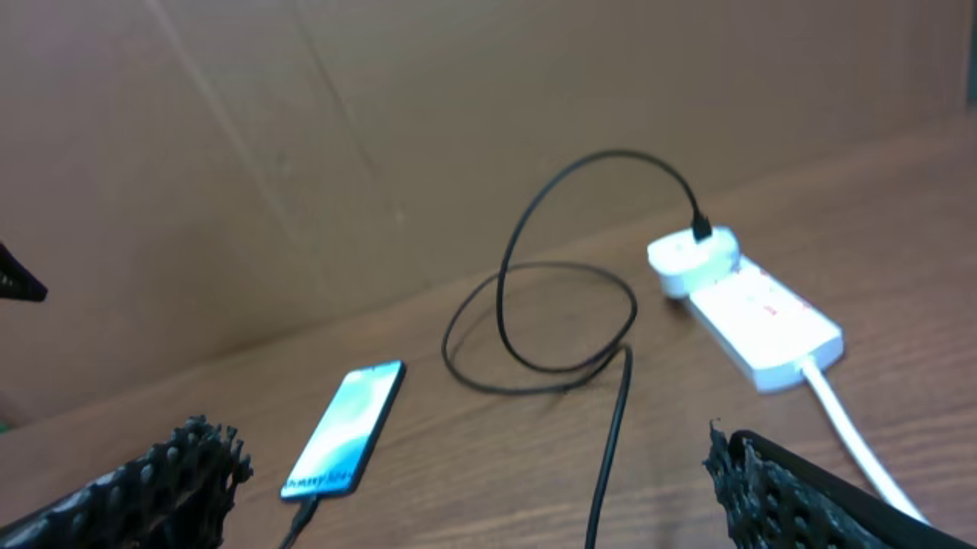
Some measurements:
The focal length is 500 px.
Q1. From fingertips to the phone at (x=333, y=458), what's the distance? Answer in centimeters.
A1. 38 cm

